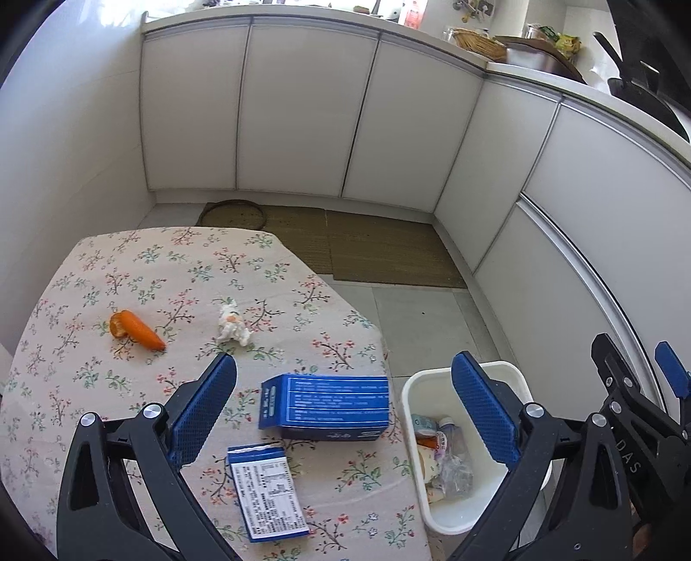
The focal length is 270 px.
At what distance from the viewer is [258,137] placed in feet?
2.531

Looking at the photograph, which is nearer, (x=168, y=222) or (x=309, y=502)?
(x=309, y=502)

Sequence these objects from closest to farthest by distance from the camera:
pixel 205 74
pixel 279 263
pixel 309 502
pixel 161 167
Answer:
pixel 309 502
pixel 279 263
pixel 205 74
pixel 161 167

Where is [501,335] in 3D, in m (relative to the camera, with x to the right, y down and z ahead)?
(0.468, 0.160, 0.691)

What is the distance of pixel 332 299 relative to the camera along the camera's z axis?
40.3cm

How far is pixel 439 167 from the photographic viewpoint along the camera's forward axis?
3.018 ft

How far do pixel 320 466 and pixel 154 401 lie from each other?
19.7 centimetres

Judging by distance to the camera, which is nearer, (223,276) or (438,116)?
(223,276)

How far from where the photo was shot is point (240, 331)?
0.299 meters

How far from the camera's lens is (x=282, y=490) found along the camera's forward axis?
0.184 m

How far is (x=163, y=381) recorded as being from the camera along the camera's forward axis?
24.2 centimetres

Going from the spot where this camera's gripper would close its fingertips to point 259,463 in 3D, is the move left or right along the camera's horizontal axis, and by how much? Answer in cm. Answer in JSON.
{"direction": "left", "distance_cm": 8.0}

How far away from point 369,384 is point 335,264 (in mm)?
609

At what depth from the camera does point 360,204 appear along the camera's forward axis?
1038mm

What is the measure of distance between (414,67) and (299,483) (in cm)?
103.5

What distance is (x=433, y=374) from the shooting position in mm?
322

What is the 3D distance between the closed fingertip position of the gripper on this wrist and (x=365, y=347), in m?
0.219

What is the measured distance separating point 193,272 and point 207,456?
0.263 meters

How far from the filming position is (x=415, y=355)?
2.162 feet

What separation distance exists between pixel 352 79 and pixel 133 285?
0.813m

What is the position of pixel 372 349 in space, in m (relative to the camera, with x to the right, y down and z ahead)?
(0.036, 0.089, 0.342)

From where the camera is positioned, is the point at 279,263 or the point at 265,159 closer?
the point at 279,263

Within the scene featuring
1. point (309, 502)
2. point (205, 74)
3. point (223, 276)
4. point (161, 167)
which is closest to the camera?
point (309, 502)

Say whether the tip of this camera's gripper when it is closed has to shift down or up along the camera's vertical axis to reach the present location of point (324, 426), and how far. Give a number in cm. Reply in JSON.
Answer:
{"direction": "down", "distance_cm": 9.9}

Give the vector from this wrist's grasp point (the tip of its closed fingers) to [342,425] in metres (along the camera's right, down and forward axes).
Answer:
(-0.002, 0.100, 0.094)

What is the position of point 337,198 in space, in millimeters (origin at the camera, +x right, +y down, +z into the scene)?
(-30, -327, 1011)

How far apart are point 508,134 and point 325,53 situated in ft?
2.004
